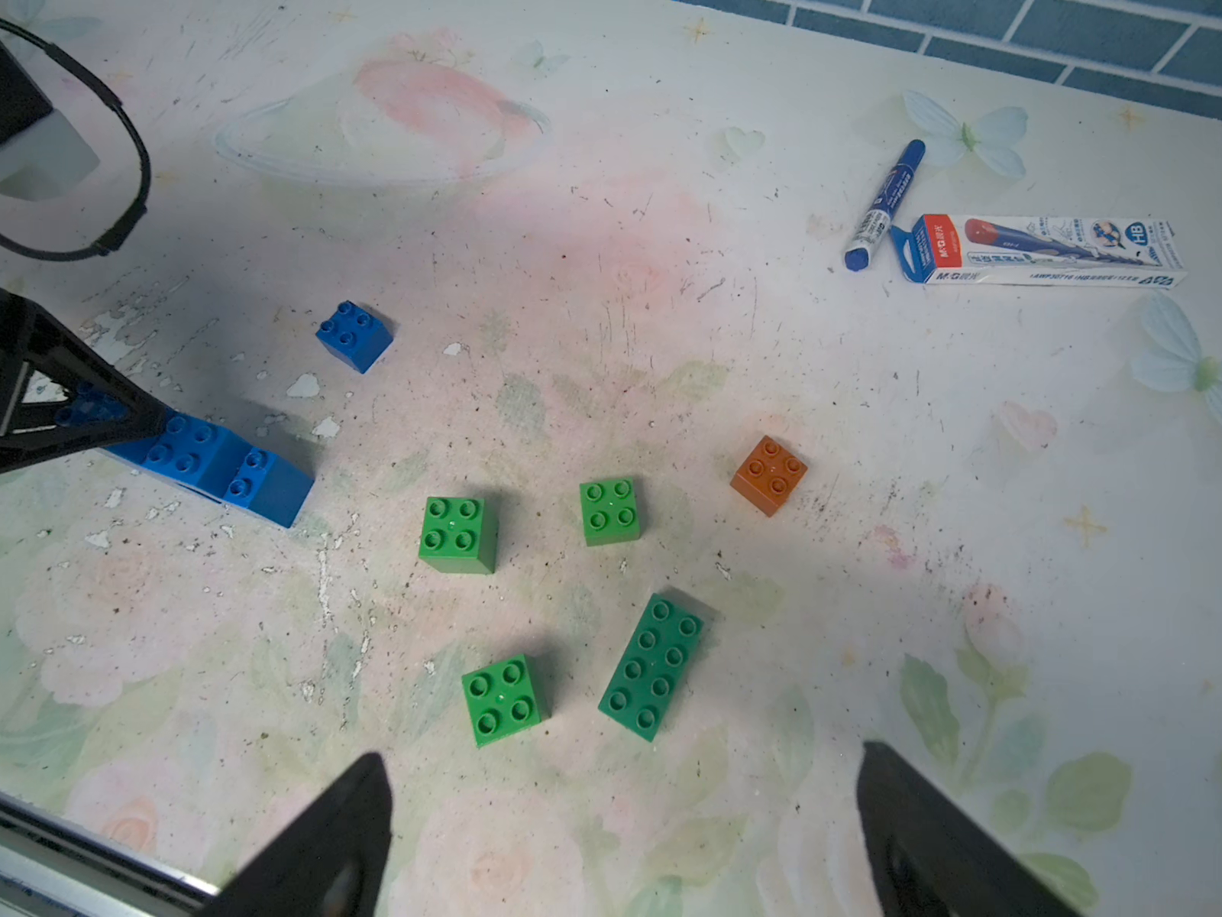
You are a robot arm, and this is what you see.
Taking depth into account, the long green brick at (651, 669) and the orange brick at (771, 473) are 12.5 cm apart.
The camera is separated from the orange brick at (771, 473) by 30.3 cm.
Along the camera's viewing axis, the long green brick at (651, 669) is 26.8 cm out.
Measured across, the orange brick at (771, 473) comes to 3.1 cm.
